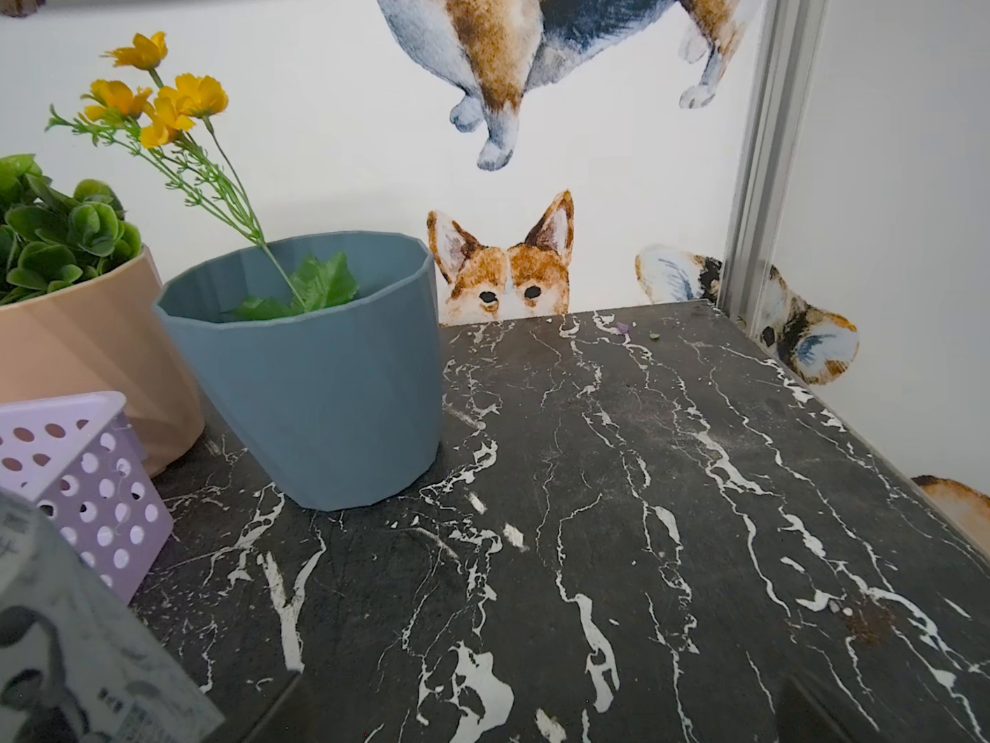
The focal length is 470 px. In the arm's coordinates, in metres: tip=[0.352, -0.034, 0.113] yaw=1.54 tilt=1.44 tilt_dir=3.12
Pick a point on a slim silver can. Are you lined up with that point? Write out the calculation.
Slim silver can: pixel (45, 704)
Where the gripper would land, going straight down: below the picture
Gap right in the picture ≈ -0.096 m
Gap up in the picture ≈ -0.005 m (as if seen from straight overhead; perspective puts the point's pixel above the landing spot)
Picture right, in the arm's axes = (cos(yaw), sin(yaw)) = (cos(1.54), sin(1.54)) = (0.031, 1.000)
Picture up, in the arm's axes = (-sin(yaw), cos(yaw)) = (-1.000, 0.031)
Move = gap right × picture right + gap up × picture up = -0.096 × (0.031, 1.000) + (-0.005) × (-1.000, 0.031) = (0.002, -0.096) m
Target = tip + move = (0.352, -0.034) + (0.002, -0.096) = (0.354, -0.130) m
Distance to move = √(0.002² + (-0.096)²) = 0.096 m
Lined up (within 0.02 m)? 0.096 ≥ 0.02, so no
